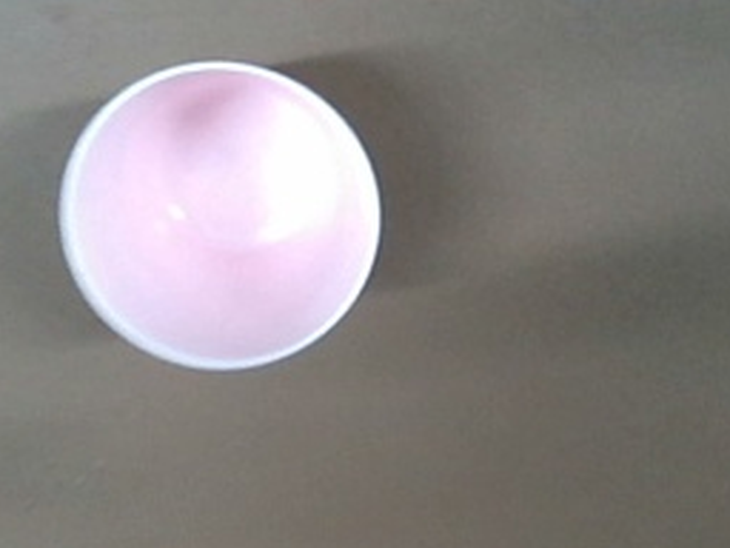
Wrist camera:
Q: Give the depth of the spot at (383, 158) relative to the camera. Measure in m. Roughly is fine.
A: I'd say 0.36 m.
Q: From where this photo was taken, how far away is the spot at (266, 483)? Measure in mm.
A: Approximately 381 mm.
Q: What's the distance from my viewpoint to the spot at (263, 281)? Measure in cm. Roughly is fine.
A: Close to 34 cm.
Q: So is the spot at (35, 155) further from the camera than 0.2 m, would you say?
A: Yes
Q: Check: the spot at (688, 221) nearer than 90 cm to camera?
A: Yes
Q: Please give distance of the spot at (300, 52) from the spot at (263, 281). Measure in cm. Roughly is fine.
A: I'd say 7 cm.
